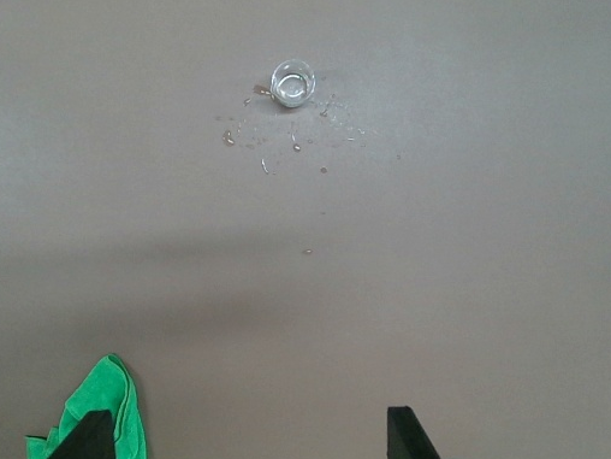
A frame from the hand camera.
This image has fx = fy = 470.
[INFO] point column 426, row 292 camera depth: 65 cm
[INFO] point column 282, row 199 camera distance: 62 cm
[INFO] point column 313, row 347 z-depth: 65 cm
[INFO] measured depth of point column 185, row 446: 66 cm
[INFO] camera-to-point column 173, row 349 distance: 64 cm
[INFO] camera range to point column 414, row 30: 60 cm
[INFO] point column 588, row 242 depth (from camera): 65 cm
